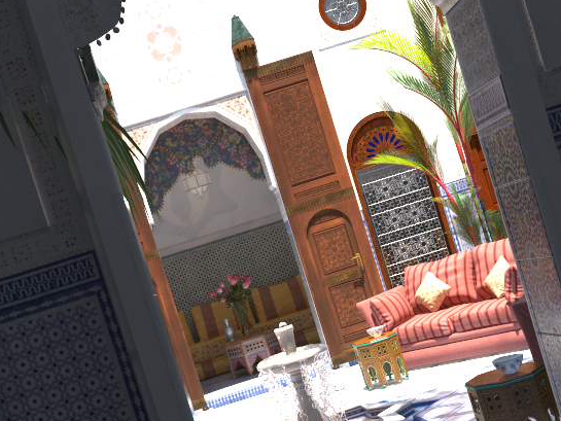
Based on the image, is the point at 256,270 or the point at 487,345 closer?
the point at 487,345

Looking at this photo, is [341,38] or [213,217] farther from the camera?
[213,217]

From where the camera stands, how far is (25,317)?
2.63 metres

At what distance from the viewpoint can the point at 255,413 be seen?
6.38m

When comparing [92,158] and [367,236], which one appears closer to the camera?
[92,158]

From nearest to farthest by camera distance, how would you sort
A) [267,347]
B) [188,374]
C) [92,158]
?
[92,158] < [188,374] < [267,347]

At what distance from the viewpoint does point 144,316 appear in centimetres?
239

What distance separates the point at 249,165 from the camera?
770cm

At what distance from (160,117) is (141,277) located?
5093mm

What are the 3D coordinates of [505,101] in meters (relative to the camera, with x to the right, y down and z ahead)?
(0.61, -0.29, 2.57)

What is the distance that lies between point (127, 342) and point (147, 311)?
322 millimetres

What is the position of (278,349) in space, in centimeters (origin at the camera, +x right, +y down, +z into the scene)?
(-2, 127, 818)

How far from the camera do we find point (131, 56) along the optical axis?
291 inches

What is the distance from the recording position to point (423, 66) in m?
7.15

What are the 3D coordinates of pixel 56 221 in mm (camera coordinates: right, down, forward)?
(-668, 33, 2667)

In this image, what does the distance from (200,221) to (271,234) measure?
77 centimetres

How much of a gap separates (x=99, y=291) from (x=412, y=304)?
425 centimetres

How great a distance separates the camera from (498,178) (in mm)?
2772

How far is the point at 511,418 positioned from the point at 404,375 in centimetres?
272

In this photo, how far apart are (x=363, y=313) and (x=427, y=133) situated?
188 cm

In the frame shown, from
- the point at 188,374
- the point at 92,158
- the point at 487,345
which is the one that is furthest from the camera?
the point at 188,374

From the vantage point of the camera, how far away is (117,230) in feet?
7.89

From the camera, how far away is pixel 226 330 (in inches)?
324
